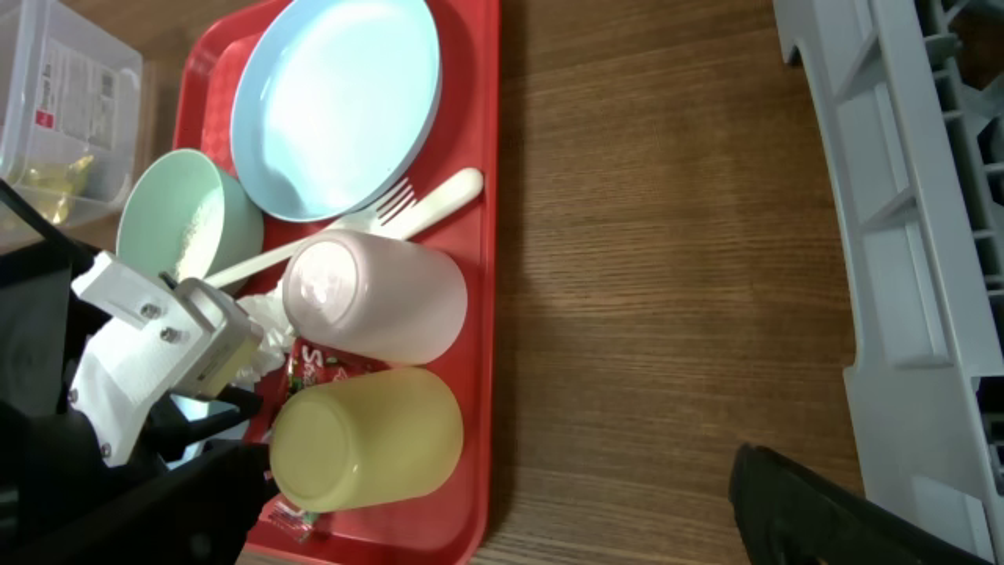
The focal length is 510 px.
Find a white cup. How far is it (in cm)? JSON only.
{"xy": [374, 289], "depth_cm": 23.7}
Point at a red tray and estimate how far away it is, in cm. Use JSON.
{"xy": [424, 531], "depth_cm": 29.4}
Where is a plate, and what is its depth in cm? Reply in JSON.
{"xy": [336, 102], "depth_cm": 37.5}
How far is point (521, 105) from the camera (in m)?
0.317
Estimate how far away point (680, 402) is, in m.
0.253
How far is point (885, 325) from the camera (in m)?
0.178
